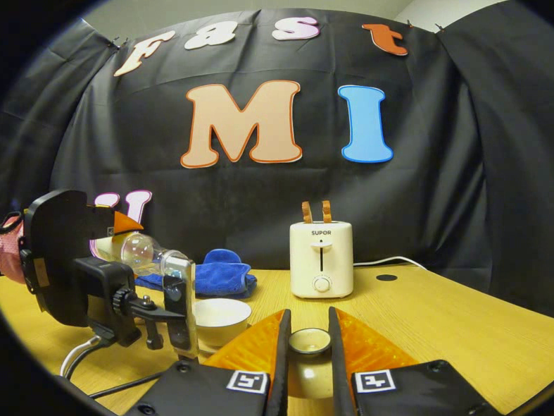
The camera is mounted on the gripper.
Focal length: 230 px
What is the depth value of the folded blue cloth at (224, 272)? -> 0.496 meters.
Checking: how far is the spot at (414, 328) from the folded blue cloth at (224, 272)? -> 0.410 meters.
Can you tell how far the cream toaster at (321, 258) is from the camera? -> 0.426 meters.
